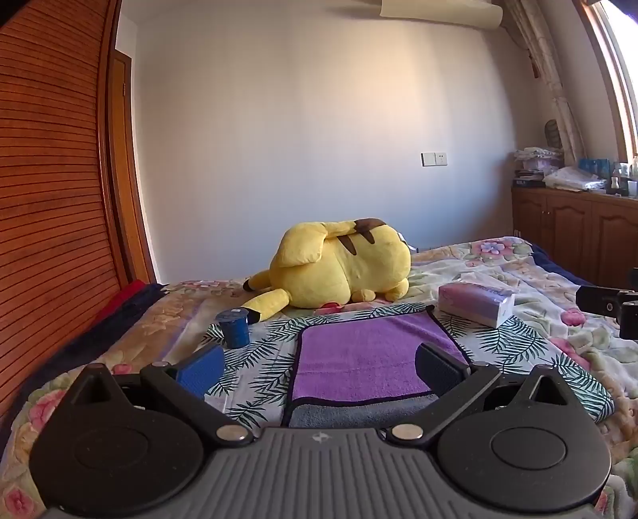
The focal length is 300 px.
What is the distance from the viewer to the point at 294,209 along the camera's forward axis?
1708 millimetres

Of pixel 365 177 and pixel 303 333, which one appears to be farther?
pixel 365 177

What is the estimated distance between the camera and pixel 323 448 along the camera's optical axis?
5.5cm

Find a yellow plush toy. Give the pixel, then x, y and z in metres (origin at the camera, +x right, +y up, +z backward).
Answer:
[339,268], at (0.045, 0.021, -0.747)

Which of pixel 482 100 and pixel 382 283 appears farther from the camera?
pixel 482 100

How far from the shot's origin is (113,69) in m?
0.641

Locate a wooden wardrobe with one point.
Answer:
(52, 200)

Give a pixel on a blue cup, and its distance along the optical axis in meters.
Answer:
(233, 327), 0.542 meters

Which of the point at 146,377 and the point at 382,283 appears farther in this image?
the point at 382,283

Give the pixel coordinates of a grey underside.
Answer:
(359, 413)

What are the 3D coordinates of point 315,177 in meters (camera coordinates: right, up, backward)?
(-0.035, 0.574, -1.653)

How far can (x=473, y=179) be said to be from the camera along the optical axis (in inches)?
64.41

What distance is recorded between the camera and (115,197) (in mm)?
747

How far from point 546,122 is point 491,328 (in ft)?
6.570

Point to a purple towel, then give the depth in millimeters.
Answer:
(361, 355), 478 millimeters

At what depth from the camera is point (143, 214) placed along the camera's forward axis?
1656 millimetres

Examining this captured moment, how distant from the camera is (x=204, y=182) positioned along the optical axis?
1645 millimetres

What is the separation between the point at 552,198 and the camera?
1.231 meters

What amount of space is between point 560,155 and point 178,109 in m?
2.413

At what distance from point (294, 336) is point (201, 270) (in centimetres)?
142.8

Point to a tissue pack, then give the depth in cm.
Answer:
(477, 302), 51.9 cm

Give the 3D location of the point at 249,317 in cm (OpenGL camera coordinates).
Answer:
(-16.3, -9.2, -65.5)

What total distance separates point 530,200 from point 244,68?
1.928 meters
